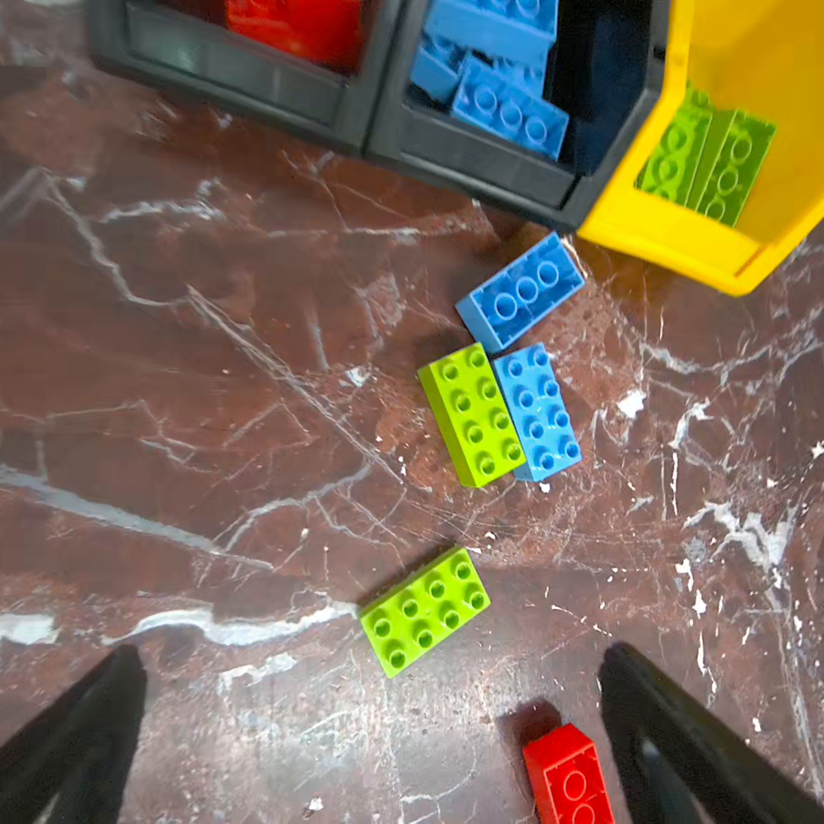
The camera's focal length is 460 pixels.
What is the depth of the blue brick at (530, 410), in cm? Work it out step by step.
Physical size ≈ 6.2 cm
Edge pixels: (512, 354), (551, 475)
Size in the image = √((551 - 512)² + (475 - 354)²) = 127 px
Distance = focal length · physical size / size in the image = 460 · 6.2 / 127 = 22.5 cm
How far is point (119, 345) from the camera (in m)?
0.214
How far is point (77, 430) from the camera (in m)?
0.208
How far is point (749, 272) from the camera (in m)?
0.266
